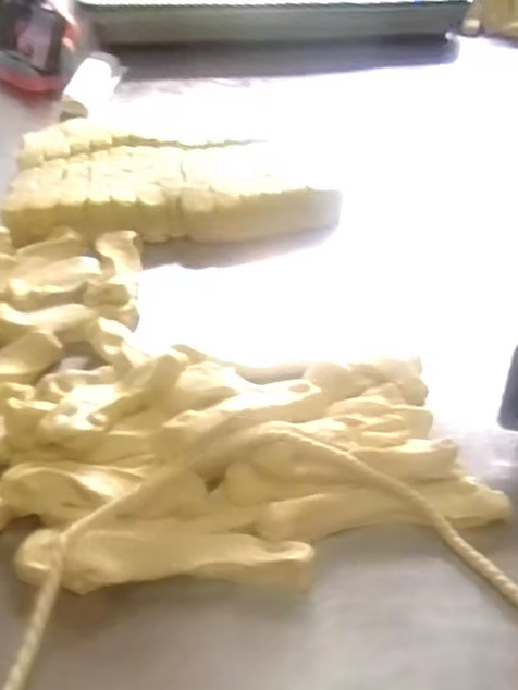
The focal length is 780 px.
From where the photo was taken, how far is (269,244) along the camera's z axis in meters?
0.883

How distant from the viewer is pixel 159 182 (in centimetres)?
88.3

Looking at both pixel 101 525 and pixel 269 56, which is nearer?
pixel 101 525

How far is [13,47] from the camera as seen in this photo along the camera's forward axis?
1156 mm

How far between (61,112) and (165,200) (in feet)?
0.994

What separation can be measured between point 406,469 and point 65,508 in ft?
0.846

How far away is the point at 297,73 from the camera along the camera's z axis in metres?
1.305

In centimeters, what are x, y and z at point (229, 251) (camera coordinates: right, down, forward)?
(-3.3, -9.4, 88.5)

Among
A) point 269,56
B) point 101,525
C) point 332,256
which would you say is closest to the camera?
point 101,525

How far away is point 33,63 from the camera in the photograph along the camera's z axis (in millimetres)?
1138

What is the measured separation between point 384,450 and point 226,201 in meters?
0.386

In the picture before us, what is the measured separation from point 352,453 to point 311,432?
36mm

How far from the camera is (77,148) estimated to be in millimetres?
932

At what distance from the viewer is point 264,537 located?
1.791ft

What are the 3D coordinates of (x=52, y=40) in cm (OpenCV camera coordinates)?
(-26.8, -38.1, 111.8)

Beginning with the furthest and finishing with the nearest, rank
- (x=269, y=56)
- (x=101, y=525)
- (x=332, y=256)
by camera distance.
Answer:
(x=269, y=56) > (x=332, y=256) > (x=101, y=525)

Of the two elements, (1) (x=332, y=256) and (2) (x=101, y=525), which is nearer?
(2) (x=101, y=525)

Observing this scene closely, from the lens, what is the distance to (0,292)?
768 mm

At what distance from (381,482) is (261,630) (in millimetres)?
149

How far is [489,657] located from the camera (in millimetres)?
478

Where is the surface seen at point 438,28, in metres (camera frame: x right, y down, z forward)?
(0.274, -0.467, 1.305)
